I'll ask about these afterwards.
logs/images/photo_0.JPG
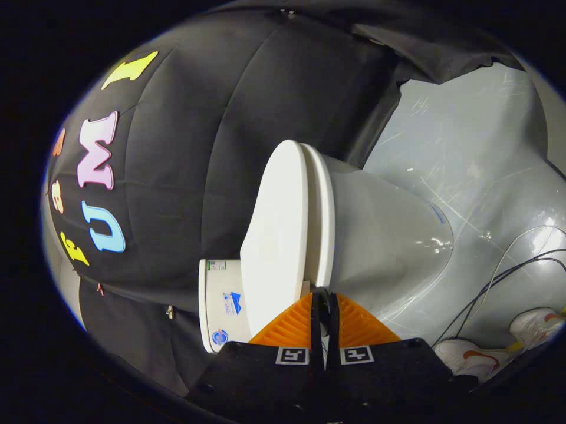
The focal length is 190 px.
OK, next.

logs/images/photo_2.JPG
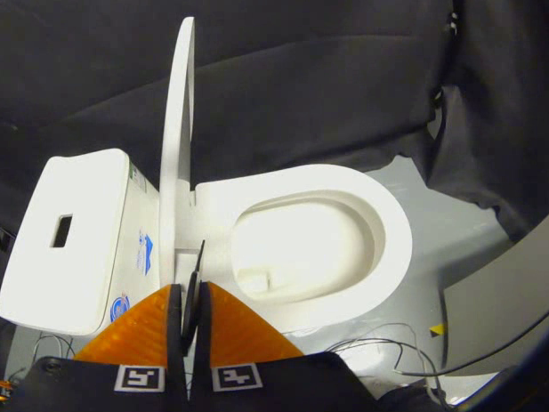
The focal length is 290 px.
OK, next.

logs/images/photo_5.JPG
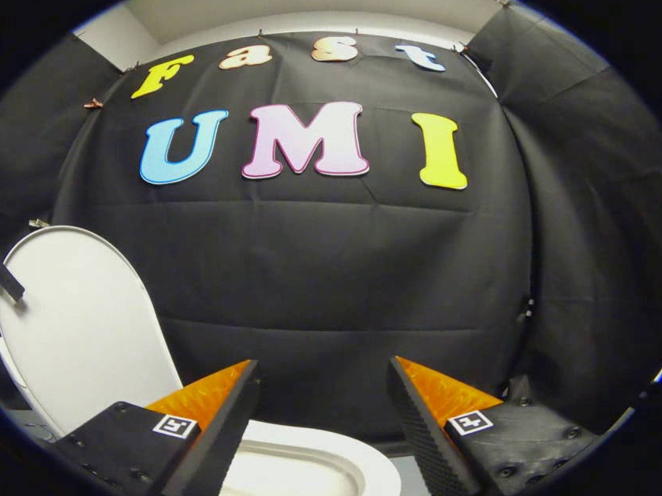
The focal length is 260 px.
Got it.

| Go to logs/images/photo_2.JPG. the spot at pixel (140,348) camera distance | 8 centimetres. |
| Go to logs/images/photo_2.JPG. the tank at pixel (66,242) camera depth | 37 centimetres. |
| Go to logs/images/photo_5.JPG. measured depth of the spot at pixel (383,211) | 67 centimetres. |
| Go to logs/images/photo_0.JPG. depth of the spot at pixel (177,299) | 101 centimetres. |
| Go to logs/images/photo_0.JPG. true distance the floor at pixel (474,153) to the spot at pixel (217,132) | 82 centimetres. |
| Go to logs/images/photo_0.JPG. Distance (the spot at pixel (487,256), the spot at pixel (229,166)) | 87 centimetres. |
